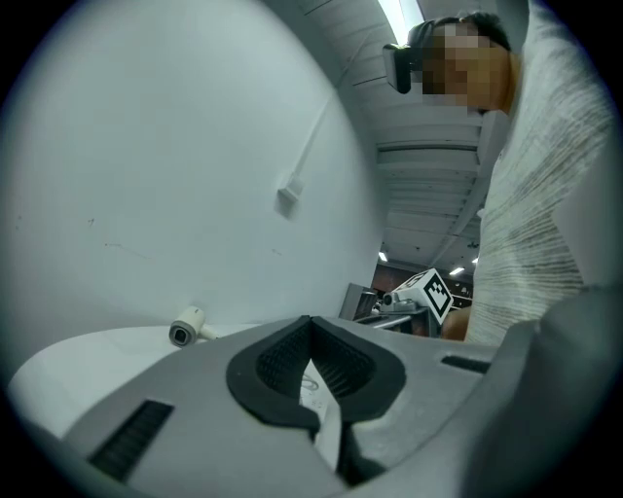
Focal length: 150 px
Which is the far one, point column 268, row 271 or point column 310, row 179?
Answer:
The farther one is point column 310, row 179.
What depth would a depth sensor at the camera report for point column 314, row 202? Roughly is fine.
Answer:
About 740 millimetres from the camera.
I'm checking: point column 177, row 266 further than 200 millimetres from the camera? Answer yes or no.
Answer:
yes
